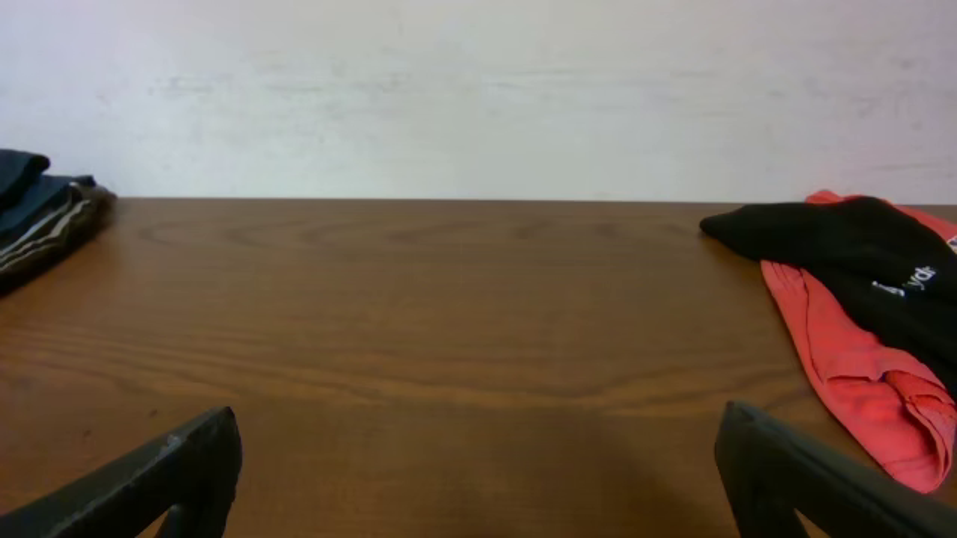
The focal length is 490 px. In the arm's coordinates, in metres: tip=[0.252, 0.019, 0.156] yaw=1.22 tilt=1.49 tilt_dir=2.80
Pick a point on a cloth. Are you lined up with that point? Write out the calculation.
Cloth: at (882, 393)
Where the gripper would land, going straight down: below the image
Gap right in the image ~ 0.252 m
Gap up in the image ~ 0.166 m
Image right, in the arm's axes = (cos(yaw), sin(yaw)) = (cos(1.22), sin(1.22)) = (0.344, 0.939)
Image up, in the arm's axes = (-sin(yaw), cos(yaw)) = (-0.939, 0.344)
Move = gap right * image right + gap up * image up = 0.252 * (0.344, 0.939) + 0.166 * (-0.939, 0.344) = (-0.069, 0.294) m
Target = tip + move = (0.252, 0.019) + (-0.069, 0.294) = (0.183, 0.313) m
Length of the move = sqrt((-0.069)**2 + 0.294**2) = 0.302 m
Lined up (within 0.02 m)? 0.302 >= 0.02, so no
